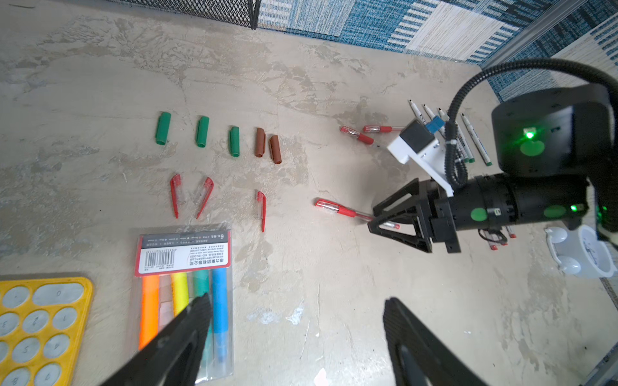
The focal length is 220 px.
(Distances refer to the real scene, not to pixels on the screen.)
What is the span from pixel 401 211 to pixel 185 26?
436mm

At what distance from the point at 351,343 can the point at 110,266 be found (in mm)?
284

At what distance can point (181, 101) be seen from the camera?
0.311 m

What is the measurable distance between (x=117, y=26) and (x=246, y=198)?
31.3 centimetres

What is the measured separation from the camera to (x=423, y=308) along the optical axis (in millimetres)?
319

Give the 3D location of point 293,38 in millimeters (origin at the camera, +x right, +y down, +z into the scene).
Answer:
(-10, -282, 436)

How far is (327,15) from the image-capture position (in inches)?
17.71

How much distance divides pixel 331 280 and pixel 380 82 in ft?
1.336

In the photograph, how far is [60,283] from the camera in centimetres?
19.9

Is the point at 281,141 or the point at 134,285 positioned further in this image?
the point at 281,141

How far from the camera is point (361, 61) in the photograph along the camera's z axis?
0.480 m

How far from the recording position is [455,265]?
1.205 feet

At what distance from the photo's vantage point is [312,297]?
0.274m

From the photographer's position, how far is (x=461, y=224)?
0.257 m

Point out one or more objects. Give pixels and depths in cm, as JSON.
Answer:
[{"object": "table", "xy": [334, 293], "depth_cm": 28.4}, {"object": "highlighter pack", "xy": [182, 254], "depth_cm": 23.0}]

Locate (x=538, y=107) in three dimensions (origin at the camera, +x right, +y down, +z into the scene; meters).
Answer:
(0.216, -0.068, 0.195)

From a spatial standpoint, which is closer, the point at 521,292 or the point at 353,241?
the point at 353,241

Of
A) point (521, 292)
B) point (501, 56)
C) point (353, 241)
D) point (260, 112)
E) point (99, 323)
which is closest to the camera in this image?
point (99, 323)
